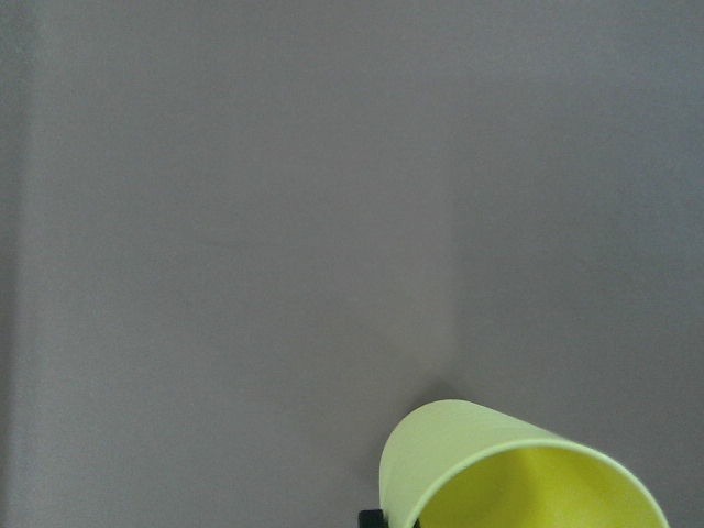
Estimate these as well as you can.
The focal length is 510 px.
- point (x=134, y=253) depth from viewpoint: 8 inches.
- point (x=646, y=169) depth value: 9 inches.
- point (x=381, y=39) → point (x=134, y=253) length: 5 inches.
